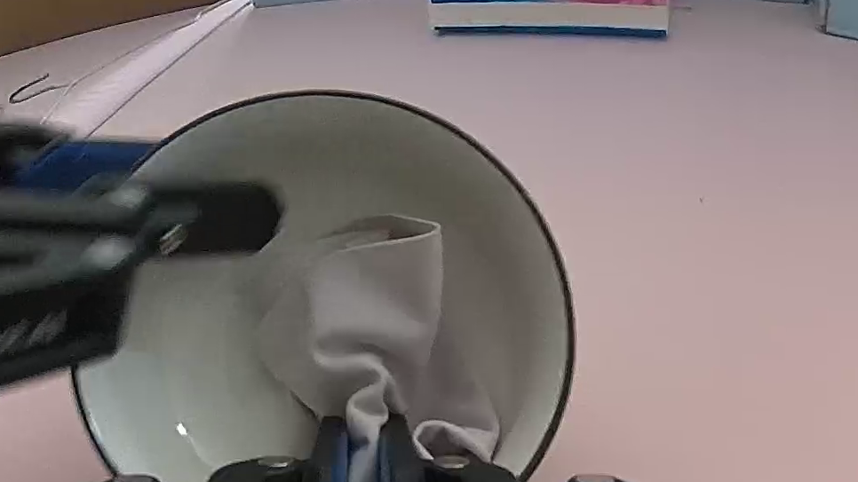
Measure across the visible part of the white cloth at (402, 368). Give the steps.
Physical size: about 3.6 cm
Opposite edges: (299, 399), (460, 351)
Apparent size = sqrt((460 - 299)^2 + (399 - 351)^2) = 168 px
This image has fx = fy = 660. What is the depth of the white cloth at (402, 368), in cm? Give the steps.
Depth = focal length * physical size / apparent size = 660 * 3.6 / 168 = 14.1 cm
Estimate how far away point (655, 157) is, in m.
0.259
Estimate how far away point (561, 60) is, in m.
0.349
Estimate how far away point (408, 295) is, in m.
0.140
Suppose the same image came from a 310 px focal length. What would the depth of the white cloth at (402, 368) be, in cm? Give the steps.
Depth = focal length * physical size / apparent size = 310 * 3.6 / 168 = 6.6 cm
